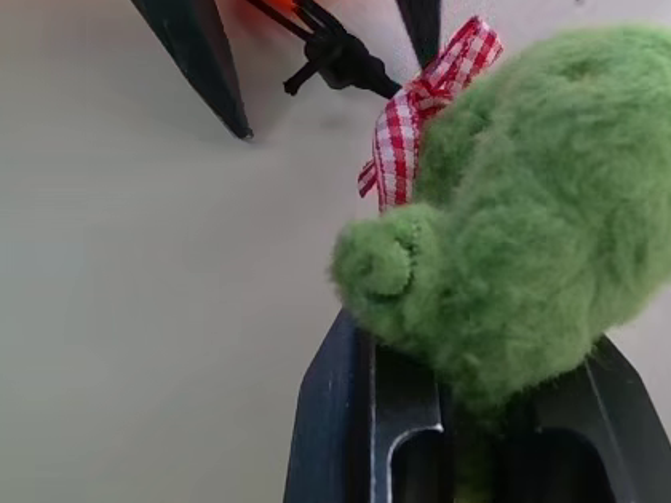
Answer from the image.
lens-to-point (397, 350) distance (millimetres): 67
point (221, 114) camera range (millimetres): 142
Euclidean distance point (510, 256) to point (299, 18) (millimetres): 131
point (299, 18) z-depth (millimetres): 171
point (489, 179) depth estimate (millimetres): 65
